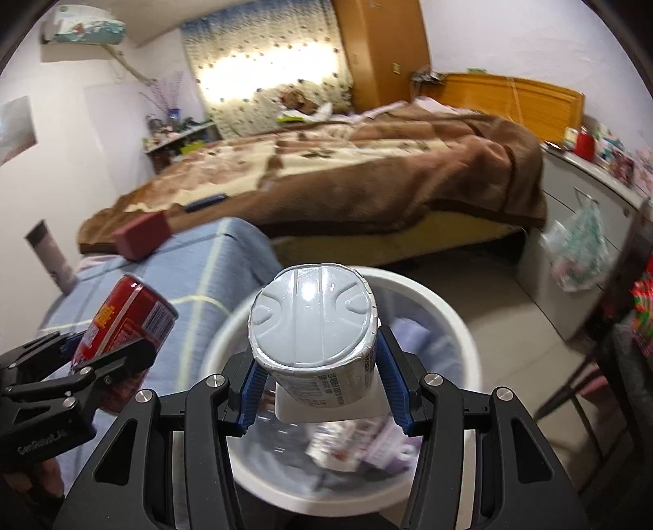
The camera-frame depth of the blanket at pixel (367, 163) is 635 millimetres.
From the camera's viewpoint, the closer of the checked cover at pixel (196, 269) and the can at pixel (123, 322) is the can.
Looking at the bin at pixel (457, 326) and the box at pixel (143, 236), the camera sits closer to the bin.
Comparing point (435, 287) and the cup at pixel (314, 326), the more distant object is point (435, 287).
